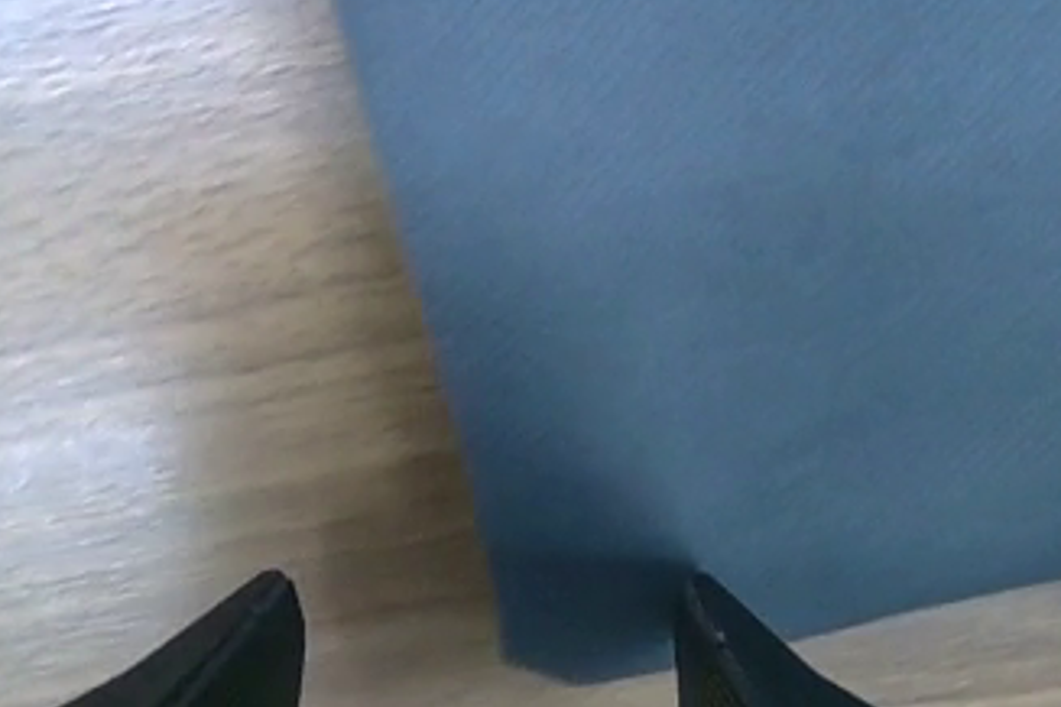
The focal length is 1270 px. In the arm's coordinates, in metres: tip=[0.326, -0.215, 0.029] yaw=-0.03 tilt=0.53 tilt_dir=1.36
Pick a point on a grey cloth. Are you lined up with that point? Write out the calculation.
Grey cloth: pixel (968, 95)
Spot straight below the gripper: (473, 556)
Gap right in the image ≈ 0.057 m
Gap up in the image ≈ 0.057 m
Image right, in the arm's axes = (cos(yaw), sin(yaw)) = (cos(-0.03), sin(-0.03)) = (1.000, -0.030)
Image up, in the arm's axes = (-sin(yaw), cos(yaw)) = (0.030, 1.000)
Move = gap right · image right + gap up · image up = 0.057 · (1.000, -0.030) + 0.057 · (0.030, 1.000) = (0.059, 0.055) m
New position = tip + move = (0.326, -0.215) + (0.059, 0.055) = (0.385, -0.160) m
Distance to move = √(0.059² + 0.055²) = 0.081 m
Lined up (within 0.02 m)? 0.081 ≥ 0.02, so no
